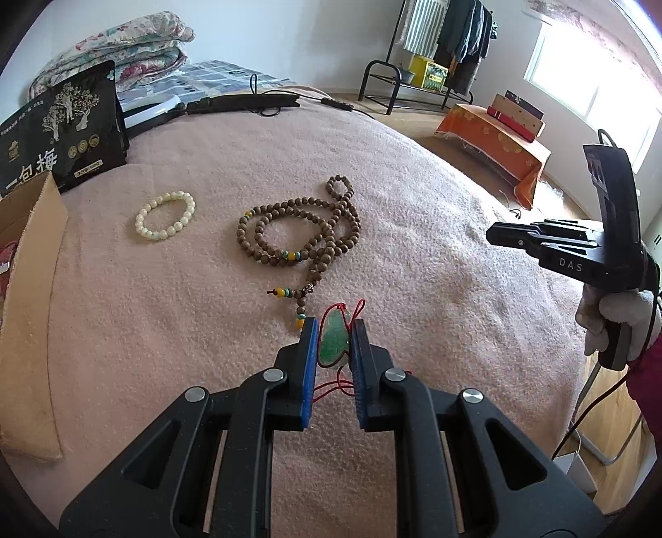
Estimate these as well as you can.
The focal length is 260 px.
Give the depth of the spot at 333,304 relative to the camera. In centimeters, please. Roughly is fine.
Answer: around 17 cm
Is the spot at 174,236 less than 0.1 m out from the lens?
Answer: no
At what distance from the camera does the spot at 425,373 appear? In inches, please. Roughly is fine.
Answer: around 6 in
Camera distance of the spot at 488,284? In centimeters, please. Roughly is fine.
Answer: around 21 cm
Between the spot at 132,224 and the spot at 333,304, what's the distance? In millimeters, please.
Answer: around 191 mm
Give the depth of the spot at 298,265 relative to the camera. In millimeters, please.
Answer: around 184 mm
